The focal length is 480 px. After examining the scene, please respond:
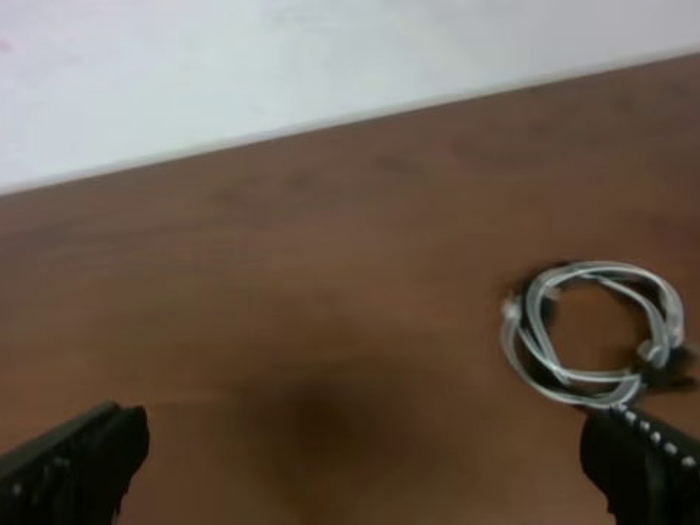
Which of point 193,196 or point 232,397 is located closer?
point 232,397

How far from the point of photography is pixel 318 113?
2.014 ft

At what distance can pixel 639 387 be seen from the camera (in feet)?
1.193

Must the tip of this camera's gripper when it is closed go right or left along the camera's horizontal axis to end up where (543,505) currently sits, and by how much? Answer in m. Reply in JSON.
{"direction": "right", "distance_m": 0.130}

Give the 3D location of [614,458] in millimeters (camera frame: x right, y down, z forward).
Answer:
(50, 37, 87)

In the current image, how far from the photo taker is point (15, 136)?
1.788 ft

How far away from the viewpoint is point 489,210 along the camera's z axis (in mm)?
505

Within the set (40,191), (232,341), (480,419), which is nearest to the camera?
(480,419)

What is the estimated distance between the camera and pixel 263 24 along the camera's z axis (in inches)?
20.47

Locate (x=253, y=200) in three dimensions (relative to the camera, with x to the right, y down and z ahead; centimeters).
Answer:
(-11.0, -7.1, 54.6)

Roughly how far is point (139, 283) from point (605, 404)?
1.424ft

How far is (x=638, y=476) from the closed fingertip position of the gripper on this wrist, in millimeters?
50

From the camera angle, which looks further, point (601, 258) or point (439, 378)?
point (601, 258)

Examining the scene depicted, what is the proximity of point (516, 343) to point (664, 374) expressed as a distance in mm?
116

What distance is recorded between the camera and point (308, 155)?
0.591 meters

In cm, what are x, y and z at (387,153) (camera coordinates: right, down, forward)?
(4.6, -13.3, 58.1)

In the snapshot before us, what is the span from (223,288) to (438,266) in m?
0.210

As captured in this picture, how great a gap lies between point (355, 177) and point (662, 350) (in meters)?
0.354

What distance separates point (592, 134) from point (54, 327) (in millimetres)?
632

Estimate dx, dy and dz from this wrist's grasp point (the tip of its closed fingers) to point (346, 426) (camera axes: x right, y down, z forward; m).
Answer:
(-0.005, 0.093, 0.271)

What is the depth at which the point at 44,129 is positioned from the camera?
0.546 metres

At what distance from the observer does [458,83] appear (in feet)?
2.073

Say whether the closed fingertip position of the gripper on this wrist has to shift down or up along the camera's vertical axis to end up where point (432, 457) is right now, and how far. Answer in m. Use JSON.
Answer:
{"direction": "down", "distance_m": 0.109}

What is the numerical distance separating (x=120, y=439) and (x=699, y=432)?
400 mm

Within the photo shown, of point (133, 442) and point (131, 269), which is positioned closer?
point (133, 442)

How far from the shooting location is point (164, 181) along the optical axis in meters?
0.581

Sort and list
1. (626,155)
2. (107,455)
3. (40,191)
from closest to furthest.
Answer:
(107,455) → (626,155) → (40,191)
